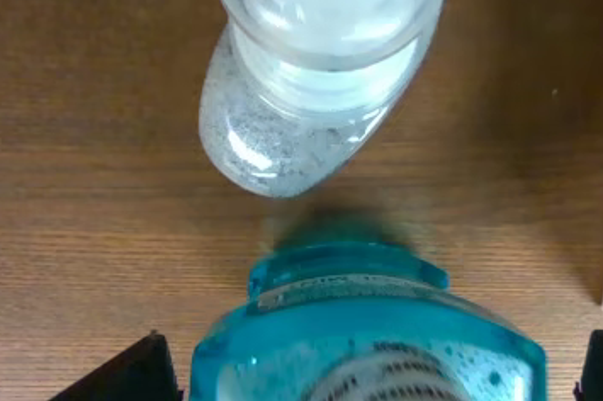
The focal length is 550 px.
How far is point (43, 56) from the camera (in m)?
0.229
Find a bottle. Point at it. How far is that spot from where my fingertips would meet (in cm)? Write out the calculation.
Where the fingertips would meet: at (378, 363), depth ≈ 9.5 cm
Bottle: at (360, 372), depth ≈ 8.8 cm
Ahead = object depth - fingertip depth = 8.8 - 9.5 = -0.7 cm
Right of the fingertips ≈ -0.3 cm
Down from the fingertips ≈ -0.1 cm
Total distance = √(ahead² + right² + down²) = √((-0.7)² + (-0.3)² + (-0.1)²) = 0.8 cm
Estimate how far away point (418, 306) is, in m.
0.112
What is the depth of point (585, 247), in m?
0.249
